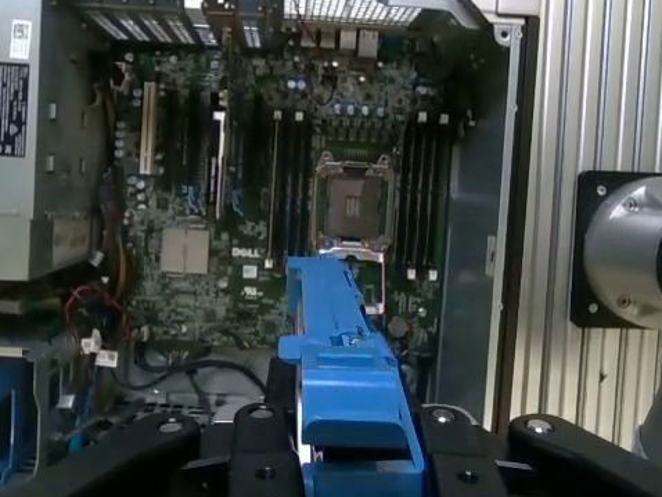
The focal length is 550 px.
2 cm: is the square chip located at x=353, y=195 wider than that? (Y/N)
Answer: Y.
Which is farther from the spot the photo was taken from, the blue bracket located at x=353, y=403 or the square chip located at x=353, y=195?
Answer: The square chip.
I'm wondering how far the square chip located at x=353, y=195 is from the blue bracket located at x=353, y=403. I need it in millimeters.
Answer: 422 mm.
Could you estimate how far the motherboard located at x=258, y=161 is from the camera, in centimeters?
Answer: 52.6 cm.
